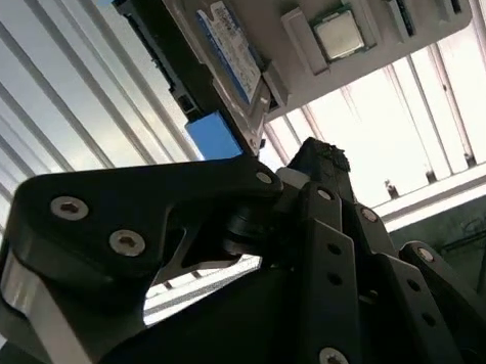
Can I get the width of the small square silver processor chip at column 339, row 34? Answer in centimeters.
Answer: 3.2
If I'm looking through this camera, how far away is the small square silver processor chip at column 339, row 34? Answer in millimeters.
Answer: 320
